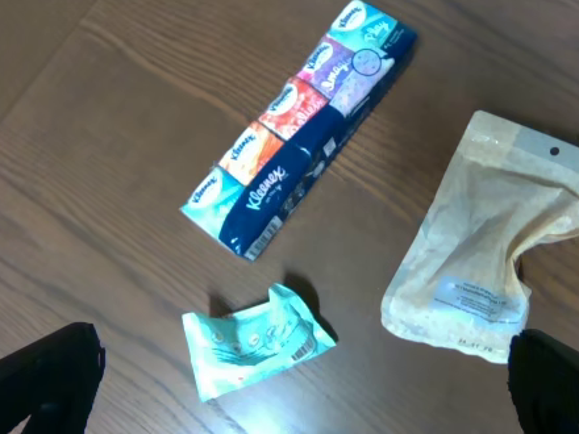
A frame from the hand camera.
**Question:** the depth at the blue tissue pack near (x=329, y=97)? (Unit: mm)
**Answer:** It's 387mm away.

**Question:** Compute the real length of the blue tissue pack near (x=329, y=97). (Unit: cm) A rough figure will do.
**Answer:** 26cm.

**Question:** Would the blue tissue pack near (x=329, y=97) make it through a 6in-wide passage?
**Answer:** Yes

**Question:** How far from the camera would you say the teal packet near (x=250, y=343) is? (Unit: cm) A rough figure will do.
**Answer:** Around 38cm.

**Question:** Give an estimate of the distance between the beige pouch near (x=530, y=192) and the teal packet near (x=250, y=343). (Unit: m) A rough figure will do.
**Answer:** 0.28m

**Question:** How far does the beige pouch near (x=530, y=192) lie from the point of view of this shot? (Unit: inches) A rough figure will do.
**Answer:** Maybe 15in.

